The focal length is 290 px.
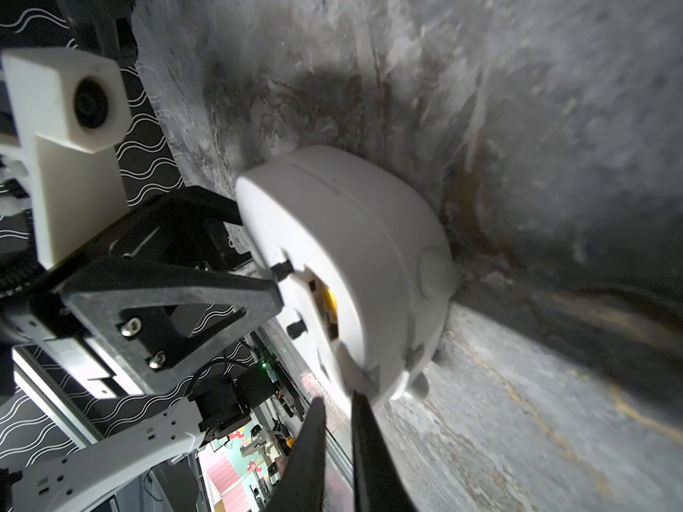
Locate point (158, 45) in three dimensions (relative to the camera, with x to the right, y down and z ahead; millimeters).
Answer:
(-190, -204, 293)

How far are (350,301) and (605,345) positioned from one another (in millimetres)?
60

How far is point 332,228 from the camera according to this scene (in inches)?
3.22

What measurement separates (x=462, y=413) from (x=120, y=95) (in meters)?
0.197

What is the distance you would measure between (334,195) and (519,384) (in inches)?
3.15

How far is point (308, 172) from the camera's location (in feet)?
0.324

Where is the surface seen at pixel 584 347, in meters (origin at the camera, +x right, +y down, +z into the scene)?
(0.059, 0.021, 0.070)

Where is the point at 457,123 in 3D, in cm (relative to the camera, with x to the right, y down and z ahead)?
(3.0, -3.2, 7.2)

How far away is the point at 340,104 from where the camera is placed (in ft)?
0.346

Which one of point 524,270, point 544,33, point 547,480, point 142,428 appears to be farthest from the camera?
point 142,428

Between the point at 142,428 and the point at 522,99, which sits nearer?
the point at 522,99

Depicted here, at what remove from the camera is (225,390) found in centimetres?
50.3

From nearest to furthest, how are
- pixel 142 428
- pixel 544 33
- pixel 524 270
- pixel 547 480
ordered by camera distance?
1. pixel 544 33
2. pixel 524 270
3. pixel 547 480
4. pixel 142 428

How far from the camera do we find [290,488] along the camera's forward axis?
0.063 metres

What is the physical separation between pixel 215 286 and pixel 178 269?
0.020 m

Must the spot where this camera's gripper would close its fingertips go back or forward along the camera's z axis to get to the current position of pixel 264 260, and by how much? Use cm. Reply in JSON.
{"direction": "forward", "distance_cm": 3.7}

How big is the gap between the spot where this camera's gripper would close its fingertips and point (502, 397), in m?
0.055

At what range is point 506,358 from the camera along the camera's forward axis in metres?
0.091

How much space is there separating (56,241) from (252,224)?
3.57 inches

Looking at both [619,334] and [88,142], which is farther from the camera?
[88,142]

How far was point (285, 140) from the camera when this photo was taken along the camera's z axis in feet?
0.498

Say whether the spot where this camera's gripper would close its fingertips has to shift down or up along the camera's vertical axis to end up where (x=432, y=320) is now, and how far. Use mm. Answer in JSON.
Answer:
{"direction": "up", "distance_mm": 30}

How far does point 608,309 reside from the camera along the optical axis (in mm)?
62

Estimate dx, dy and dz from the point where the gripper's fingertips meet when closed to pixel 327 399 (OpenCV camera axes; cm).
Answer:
(-1.7, 9.7, 22.1)

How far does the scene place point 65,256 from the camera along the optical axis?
0.135 metres

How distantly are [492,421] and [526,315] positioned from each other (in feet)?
0.170

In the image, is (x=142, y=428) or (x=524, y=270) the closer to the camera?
(x=524, y=270)
